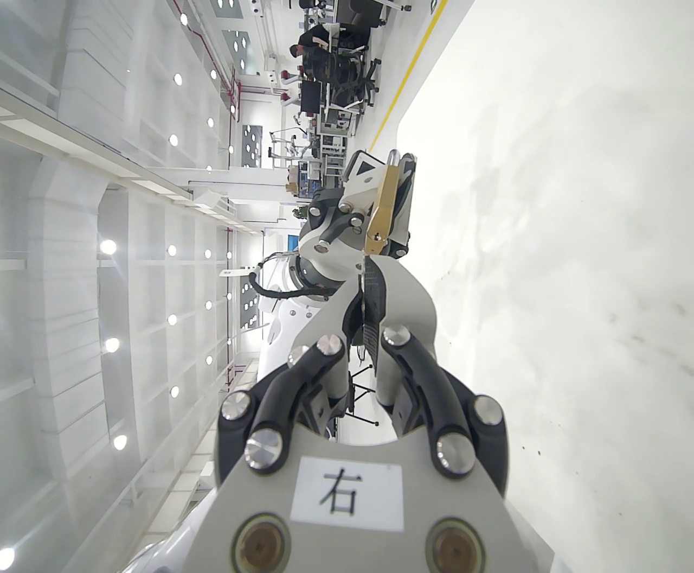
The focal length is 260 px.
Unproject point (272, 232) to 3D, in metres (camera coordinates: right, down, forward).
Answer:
(-1.857, -0.961, 6.347)

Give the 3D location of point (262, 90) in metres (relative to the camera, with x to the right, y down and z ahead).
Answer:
(-2.026, -4.212, 5.921)

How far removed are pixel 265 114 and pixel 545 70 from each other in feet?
23.303

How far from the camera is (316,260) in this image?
23.9cm

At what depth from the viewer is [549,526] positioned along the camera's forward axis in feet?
0.706

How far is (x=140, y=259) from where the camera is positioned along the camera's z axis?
3.842 m

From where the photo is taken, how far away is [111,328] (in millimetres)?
3358

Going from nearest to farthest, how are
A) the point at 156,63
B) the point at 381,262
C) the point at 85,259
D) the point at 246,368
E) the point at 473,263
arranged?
the point at 381,262
the point at 473,263
the point at 85,259
the point at 156,63
the point at 246,368

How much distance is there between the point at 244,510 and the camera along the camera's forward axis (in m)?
0.048

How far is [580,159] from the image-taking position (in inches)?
7.38

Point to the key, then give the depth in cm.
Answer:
[362, 287], 11.8 cm

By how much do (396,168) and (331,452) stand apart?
140 millimetres

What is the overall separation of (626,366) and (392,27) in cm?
398.6

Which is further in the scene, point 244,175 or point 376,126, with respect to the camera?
point 244,175

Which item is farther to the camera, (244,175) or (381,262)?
(244,175)

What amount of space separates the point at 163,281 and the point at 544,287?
5317 mm

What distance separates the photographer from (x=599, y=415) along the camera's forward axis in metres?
0.176

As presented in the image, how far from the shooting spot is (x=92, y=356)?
9.955 ft
